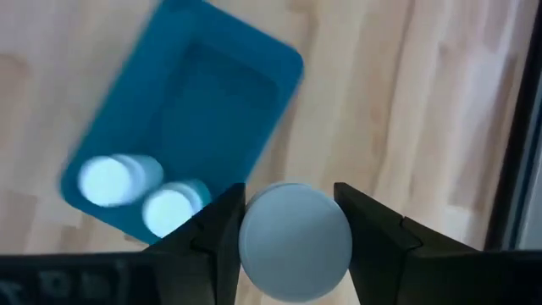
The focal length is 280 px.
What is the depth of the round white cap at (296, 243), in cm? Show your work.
Real size ≈ 3.3 cm
Edges: (240, 238), (350, 248)
Apparent size = sqrt((350 - 240)^2 + (248 - 238)^2) = 110 px
Distance = focal length * real size / apparent size = 280 * 3.3 / 110 = 8.4 cm
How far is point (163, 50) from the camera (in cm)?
24.3
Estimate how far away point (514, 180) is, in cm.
27.8
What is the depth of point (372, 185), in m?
0.28
